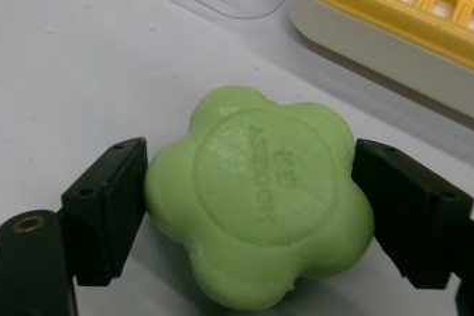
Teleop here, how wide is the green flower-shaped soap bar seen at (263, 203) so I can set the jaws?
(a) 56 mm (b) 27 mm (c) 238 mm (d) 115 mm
a
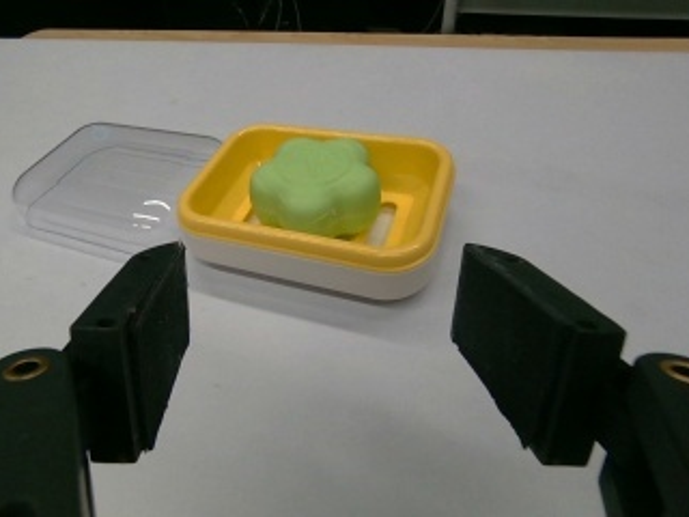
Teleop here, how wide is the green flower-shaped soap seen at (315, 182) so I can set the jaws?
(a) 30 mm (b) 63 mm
b
